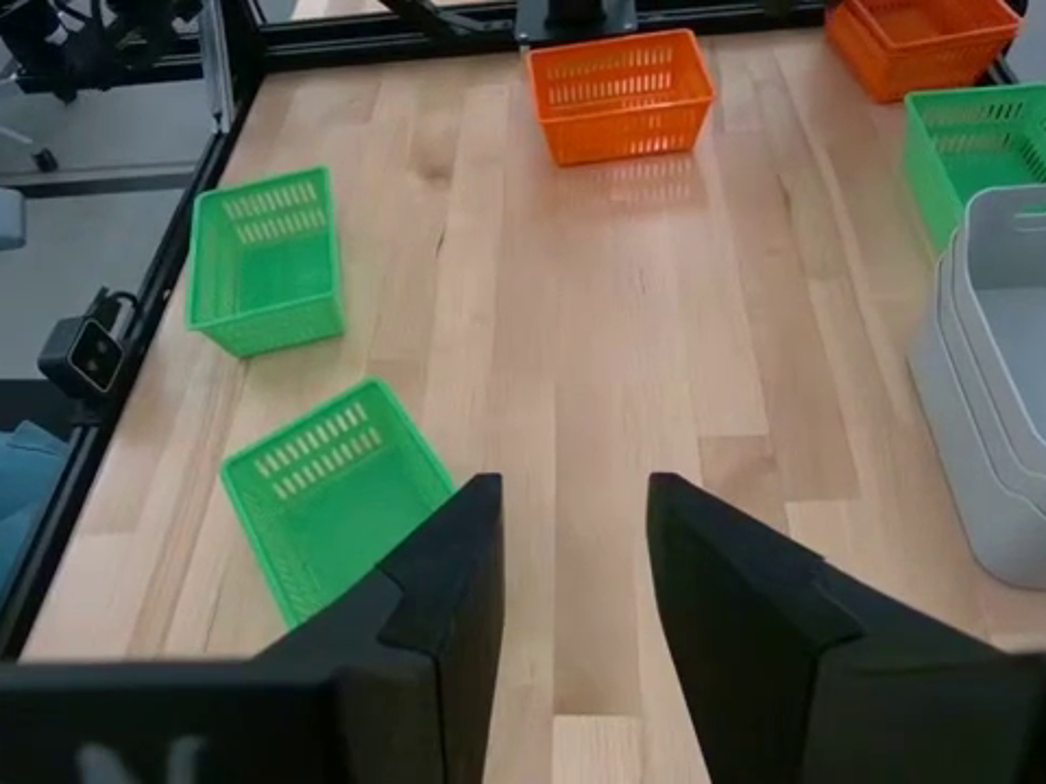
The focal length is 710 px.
[request] Without touching the camera, which way should the green basket seen at (x=266, y=279) be moved sideways so that it's centred horizontally in the frame?
[reply] right
[request] The green basket seen at (x=266, y=279) is where the orange basket seen at (x=624, y=88) has to end up. Which way does it move, left or right?
[reply] left
[request] To head to the orange basket seen at (x=624, y=88), should the green basket seen at (x=266, y=279) move down or up in the image?
[reply] up
[request] Is a gripper opening of 23 centimetres too small to fit around the green basket seen at (x=266, y=279)? Reply YES or NO.
[reply] NO
